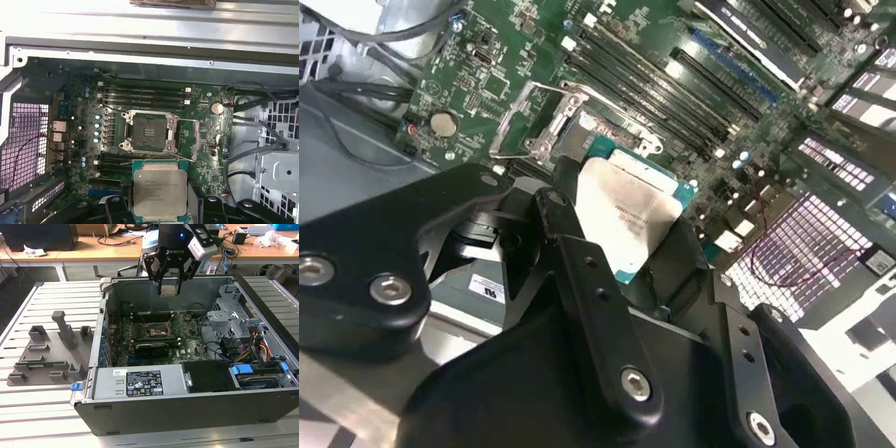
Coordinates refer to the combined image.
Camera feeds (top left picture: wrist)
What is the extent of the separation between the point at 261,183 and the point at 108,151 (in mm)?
241

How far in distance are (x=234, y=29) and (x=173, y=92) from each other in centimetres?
16.8

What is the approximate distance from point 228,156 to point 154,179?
212 millimetres

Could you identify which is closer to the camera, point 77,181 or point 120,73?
point 120,73

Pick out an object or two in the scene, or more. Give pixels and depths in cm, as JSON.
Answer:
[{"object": "bare socket", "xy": [147, 133], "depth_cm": 32.6}, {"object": "cpu", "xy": [159, 191], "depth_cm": 14.9}]

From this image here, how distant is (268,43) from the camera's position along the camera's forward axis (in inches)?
13.31

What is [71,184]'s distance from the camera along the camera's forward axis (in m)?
0.337

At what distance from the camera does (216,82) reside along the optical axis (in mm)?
302

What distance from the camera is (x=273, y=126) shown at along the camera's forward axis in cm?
30.8

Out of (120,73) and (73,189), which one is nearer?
(120,73)

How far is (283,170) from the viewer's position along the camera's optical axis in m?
0.239

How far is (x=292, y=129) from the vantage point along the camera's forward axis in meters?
0.263

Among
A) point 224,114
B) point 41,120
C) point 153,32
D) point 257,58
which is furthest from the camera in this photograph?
point 153,32

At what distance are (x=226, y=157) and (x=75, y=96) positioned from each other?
28.6 centimetres

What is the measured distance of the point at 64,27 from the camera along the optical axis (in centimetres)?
34.9

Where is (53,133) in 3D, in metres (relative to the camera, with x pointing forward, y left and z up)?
(0.308, 0.159, -0.031)

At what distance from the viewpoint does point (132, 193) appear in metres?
0.146

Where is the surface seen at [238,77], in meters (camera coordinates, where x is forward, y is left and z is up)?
(0.256, -0.124, 0.052)
